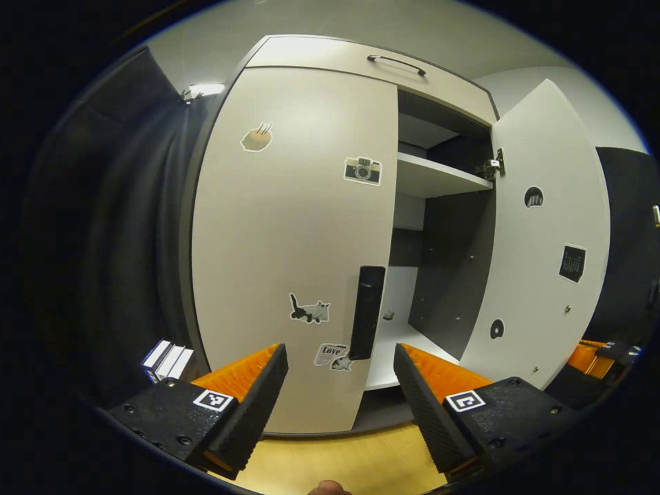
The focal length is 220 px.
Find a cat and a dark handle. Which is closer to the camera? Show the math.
Cat: at (313, 313), depth: about 27.2 cm
Dark handle: at (371, 280), depth: about 24.5 cm
Comparison: 24.5 < 27.2
Closer: dark handle
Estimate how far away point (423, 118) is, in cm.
37.7
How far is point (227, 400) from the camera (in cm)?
6.1
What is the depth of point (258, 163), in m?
0.233
